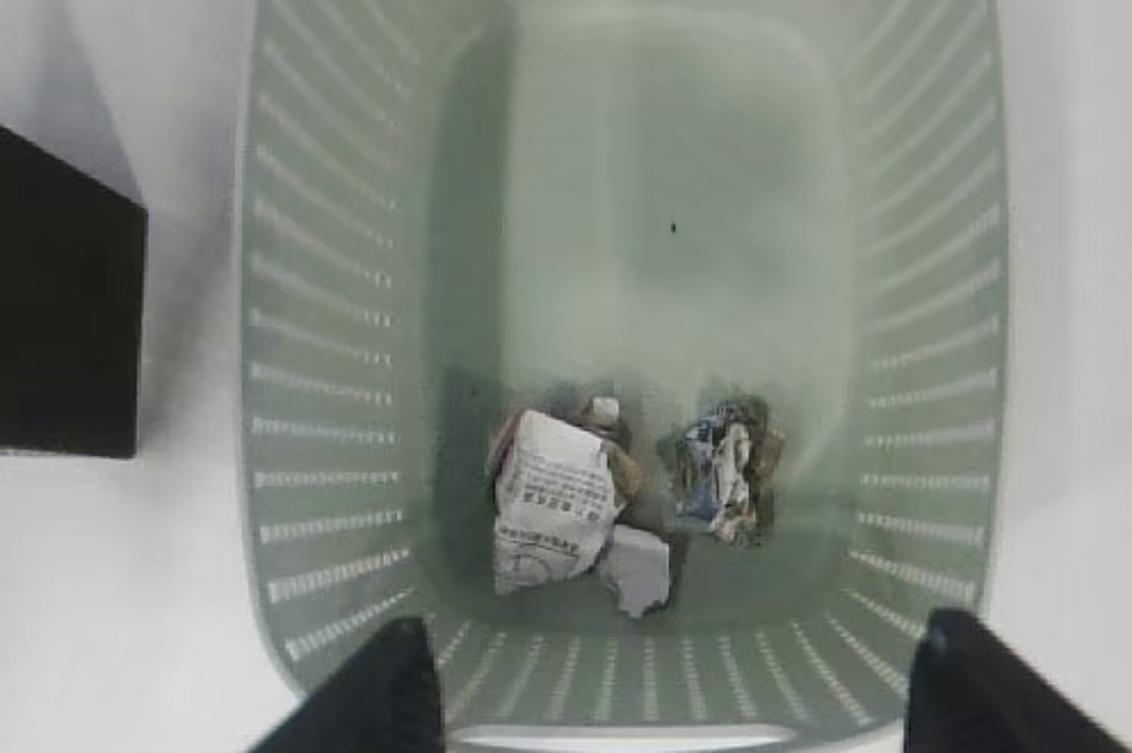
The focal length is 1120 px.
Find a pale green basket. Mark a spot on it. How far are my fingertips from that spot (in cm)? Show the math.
Where the fingertips would meet: at (669, 645), depth: about 12.1 cm
Pale green basket: at (658, 156), depth: about 32.1 cm
Ahead = object depth - fingertip depth = 32.1 - 12.1 = 20.0 cm
Right of the fingertips: about -0.5 cm
Down from the fingertips: about -9.9 cm
Total distance = sqrt(ahead^2 + right^2 + down^2) = sqrt(20.0^2 + (-0.5)^2 + (-9.9)^2) = 22.3 cm
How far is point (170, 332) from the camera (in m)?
0.32
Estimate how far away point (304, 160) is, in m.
0.26
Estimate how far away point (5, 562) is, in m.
0.31
